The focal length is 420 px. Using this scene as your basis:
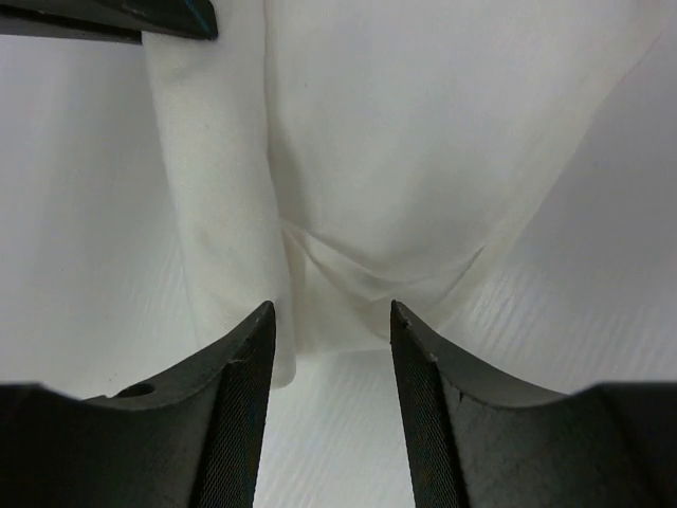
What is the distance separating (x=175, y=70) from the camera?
0.510ft

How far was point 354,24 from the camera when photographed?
0.158 metres

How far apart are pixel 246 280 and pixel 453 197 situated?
0.286 feet

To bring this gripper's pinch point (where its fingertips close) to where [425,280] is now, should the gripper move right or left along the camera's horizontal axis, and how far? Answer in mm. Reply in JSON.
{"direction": "right", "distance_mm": 37}

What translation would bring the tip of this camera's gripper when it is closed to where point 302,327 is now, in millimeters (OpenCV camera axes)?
(-12, 9, 23)

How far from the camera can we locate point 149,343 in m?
0.193

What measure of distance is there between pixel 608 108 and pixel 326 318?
0.130 metres

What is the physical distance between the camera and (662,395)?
34mm

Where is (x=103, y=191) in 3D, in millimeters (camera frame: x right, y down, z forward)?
(-107, -29, 188)

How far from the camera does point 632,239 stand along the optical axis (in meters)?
0.148

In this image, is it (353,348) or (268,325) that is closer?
(268,325)

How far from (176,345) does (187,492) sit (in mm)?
131

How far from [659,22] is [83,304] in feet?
0.853

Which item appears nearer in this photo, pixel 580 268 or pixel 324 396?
pixel 580 268

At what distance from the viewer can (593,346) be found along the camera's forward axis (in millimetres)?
155

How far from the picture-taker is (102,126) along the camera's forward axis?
0.184 metres

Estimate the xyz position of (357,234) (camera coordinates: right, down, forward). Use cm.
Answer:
(0.8, -0.8, 16.4)

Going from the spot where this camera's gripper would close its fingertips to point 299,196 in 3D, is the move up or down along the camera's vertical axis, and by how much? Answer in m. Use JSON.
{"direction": "up", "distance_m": 0.044}

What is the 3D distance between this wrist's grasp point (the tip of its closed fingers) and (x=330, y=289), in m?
0.020

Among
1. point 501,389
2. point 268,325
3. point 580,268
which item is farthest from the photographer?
point 580,268

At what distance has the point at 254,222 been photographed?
0.164 m

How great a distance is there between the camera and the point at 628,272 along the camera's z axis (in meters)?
0.150

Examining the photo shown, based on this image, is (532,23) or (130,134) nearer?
(532,23)

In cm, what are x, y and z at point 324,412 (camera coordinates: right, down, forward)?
(-0.5, 6.8, 18.0)

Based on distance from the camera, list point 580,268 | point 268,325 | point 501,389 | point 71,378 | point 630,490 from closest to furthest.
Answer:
1. point 630,490
2. point 501,389
3. point 268,325
4. point 580,268
5. point 71,378

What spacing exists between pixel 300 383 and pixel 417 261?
0.073 m

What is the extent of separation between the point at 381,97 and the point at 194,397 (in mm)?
130
